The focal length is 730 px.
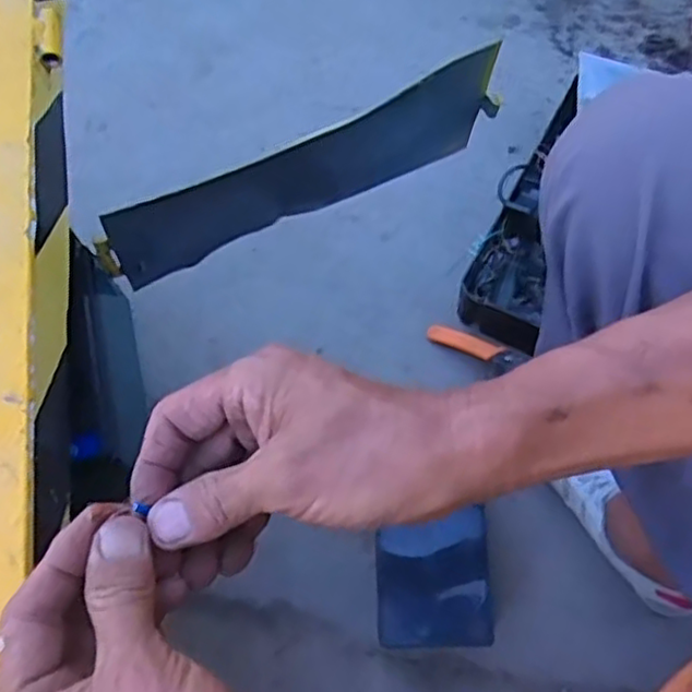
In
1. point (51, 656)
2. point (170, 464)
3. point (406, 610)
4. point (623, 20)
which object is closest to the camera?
point (51, 656)

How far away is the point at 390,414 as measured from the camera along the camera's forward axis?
10.97 inches

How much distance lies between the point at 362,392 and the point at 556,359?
0.079 meters

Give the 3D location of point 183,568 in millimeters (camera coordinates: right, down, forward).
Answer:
(-69, 95, 311)

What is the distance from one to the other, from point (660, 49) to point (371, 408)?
842mm

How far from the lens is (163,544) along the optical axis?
0.288 metres

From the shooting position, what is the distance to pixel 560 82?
2.985 ft

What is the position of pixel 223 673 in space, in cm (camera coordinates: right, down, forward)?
(-11.6, 31.1, 68.7)

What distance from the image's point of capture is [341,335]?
2.648ft

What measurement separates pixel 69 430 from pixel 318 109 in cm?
63.6

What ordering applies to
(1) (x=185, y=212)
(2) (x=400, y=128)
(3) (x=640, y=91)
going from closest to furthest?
(1) (x=185, y=212), (2) (x=400, y=128), (3) (x=640, y=91)

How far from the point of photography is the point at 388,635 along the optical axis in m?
0.621

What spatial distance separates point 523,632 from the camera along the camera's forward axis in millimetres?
683

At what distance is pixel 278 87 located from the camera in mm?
933

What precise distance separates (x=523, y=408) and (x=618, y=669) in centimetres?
52.2

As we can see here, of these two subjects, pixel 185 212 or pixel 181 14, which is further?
pixel 181 14

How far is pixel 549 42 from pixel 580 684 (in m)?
0.749

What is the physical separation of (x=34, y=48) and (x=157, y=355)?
40.9cm

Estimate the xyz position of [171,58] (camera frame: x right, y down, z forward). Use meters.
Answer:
(-0.228, -0.377, 0.950)

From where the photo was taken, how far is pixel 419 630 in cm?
62.1

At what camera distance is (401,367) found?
2.614ft

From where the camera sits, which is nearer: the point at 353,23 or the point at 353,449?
the point at 353,449

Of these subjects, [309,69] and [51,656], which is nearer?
[51,656]
